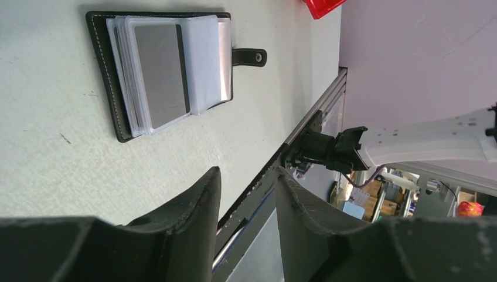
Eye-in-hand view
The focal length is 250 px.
If this photo were rotated 360 degrees, which side would the grey credit card at (159, 39) be on, right or left?
[A] left
[B] right
[A] left
Would cropping away the left half of this picture keep the grey credit card at (159, 39) in view?
[A] yes
[B] no
[B] no
